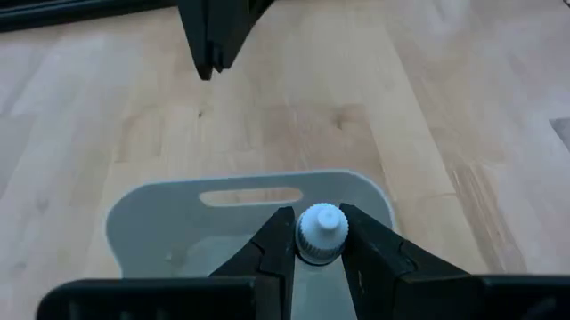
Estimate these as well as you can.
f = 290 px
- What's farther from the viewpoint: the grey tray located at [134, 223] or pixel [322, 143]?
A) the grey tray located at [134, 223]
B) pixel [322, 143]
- B)
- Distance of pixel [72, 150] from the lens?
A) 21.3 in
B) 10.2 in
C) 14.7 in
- B)
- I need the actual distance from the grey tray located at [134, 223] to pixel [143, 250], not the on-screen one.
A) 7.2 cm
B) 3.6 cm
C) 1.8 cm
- C)
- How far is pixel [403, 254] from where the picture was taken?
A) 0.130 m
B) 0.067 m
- B)
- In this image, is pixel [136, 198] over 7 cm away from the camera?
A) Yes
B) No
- A)
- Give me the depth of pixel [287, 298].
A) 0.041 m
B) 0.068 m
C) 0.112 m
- B)
